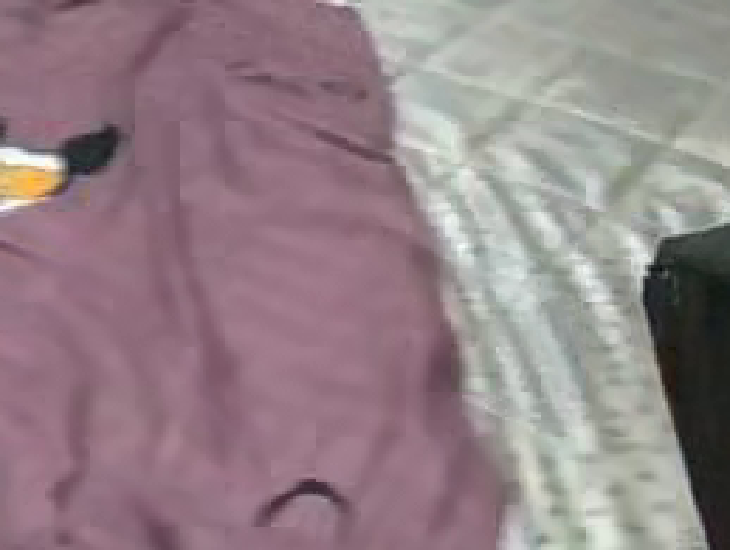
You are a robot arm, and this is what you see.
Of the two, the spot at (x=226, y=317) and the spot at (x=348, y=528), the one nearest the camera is the spot at (x=348, y=528).
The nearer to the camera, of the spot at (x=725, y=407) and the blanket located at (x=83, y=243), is the spot at (x=725, y=407).
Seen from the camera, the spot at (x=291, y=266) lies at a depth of 640mm.
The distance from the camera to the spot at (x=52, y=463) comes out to 528mm.
